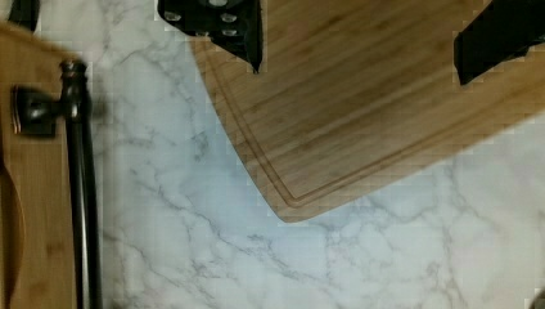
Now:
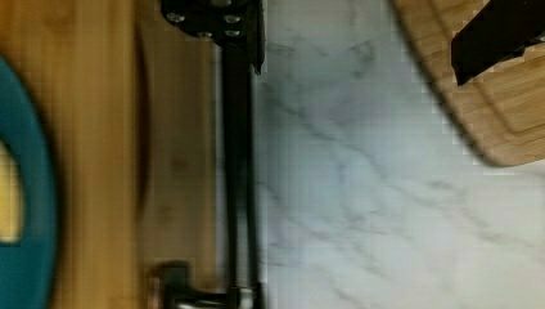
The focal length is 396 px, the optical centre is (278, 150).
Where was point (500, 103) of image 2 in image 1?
[283, 178]
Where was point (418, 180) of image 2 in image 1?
[241, 236]
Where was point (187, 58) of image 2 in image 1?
[61, 163]
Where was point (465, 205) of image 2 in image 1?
[273, 252]
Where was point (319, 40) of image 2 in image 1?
[169, 133]
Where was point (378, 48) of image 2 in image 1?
[210, 137]
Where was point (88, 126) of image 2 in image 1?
out of view
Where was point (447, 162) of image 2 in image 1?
[260, 221]
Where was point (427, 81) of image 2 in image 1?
[244, 161]
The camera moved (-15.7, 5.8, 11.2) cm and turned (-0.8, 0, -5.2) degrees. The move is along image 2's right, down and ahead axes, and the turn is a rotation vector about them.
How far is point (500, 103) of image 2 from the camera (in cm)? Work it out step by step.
Match in image 1: (283, 178)
Lens distortion: small
With the camera's turn undone = (283, 178) rotated by (0.8, 0, 5.2) degrees = (281, 173)
Disparity in x = 281 - 500 = -219 px
Pixels from centre = 281 - 278 = 3 px
Depth = (focal length * move right - pixels from centre * move ahead) / disparity = (396 * (-15.7) - 3 * 11.2) / (-219) = (-6217.2 - 33.6) / (-219) = -6250.8 / (-219) = 28.5 cm
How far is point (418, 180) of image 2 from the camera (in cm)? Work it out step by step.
Match in image 1: (241, 236)
Lens distortion: small
With the camera's turn undone = (241, 236) rotated by (0.8, 0, 5.2) degrees = (234, 227)
Disparity in x = 234 - 418 = -184 px
Pixels from centre = 234 - 278 = -44 px
Depth = (focal length * move right - pixels from centre * move ahead) / disparity = (396 * (-15.7) - (-44) * 11.2) / (-184) = (-6217.2 - (-492.8)) / (-184) = -5724.4 / (-184) = 31.1 cm
